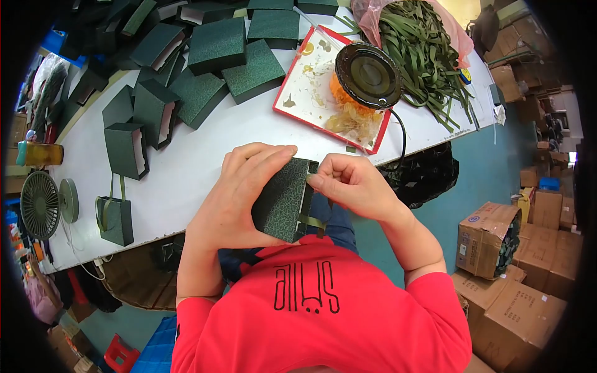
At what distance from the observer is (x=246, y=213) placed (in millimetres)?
194

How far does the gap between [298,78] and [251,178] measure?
220 millimetres

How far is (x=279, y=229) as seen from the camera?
210 millimetres

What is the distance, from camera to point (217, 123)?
0.290 m

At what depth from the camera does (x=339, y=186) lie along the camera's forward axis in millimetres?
214

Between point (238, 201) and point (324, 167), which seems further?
point (324, 167)

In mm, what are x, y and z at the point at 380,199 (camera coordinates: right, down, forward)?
(98, 15, 211)

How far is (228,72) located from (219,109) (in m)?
0.066

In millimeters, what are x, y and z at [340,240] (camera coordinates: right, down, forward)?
(103, 129, 442)

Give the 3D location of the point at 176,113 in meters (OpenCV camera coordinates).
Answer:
(-0.198, -0.119, 0.247)

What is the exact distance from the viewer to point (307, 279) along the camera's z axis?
0.238 meters

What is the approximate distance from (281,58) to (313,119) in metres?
0.136

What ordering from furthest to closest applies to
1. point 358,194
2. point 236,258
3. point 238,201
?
point 236,258 → point 358,194 → point 238,201

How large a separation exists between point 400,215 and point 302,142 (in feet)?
0.625

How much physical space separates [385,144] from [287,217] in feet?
0.803

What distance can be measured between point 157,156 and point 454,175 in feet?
3.597

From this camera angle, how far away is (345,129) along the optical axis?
0.981ft

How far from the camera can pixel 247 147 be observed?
21.0 cm

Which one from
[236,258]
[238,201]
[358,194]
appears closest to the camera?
[238,201]

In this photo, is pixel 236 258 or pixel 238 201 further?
pixel 236 258

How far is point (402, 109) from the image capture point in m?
0.330

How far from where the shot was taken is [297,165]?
0.655 ft
